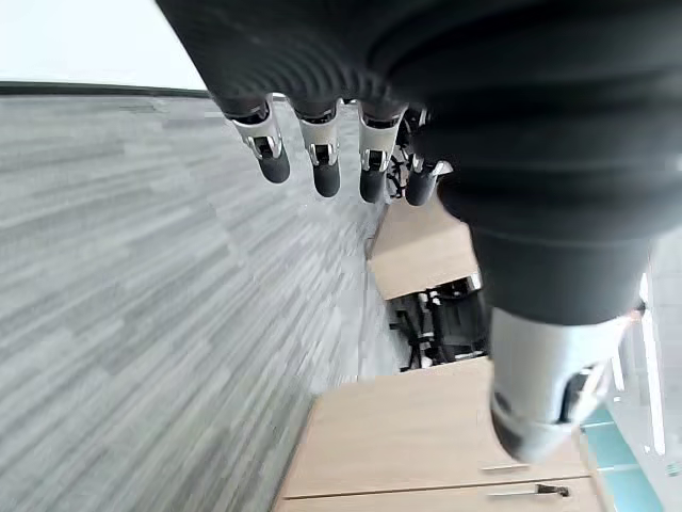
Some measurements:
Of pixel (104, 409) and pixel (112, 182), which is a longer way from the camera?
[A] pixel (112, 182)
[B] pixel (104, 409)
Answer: [A] pixel (112, 182)
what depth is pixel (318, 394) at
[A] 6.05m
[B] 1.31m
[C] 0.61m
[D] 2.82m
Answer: [B] 1.31m
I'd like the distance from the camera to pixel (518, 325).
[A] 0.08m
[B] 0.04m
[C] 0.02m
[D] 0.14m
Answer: [A] 0.08m
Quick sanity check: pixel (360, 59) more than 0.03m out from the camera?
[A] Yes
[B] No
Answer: [A] Yes
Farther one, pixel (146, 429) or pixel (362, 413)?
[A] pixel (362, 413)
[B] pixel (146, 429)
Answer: [A] pixel (362, 413)
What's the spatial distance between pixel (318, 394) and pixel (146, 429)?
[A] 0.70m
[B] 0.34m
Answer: [A] 0.70m
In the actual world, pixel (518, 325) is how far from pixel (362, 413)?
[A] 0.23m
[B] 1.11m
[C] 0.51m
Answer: [B] 1.11m
